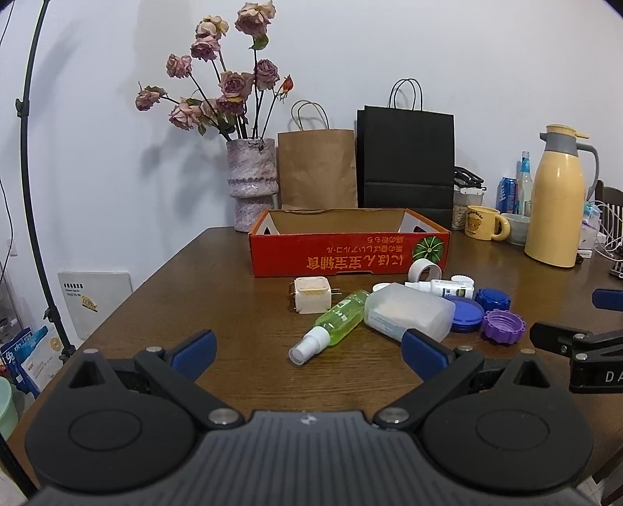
lens-to-green bottle distance (m)	0.28
breadth of the green bottle (m)	0.03
foreground pick, the translucent plastic container seen at <396, 308> vs the red cardboard box	translucent plastic container
measured depth of the black bag (m)	0.68
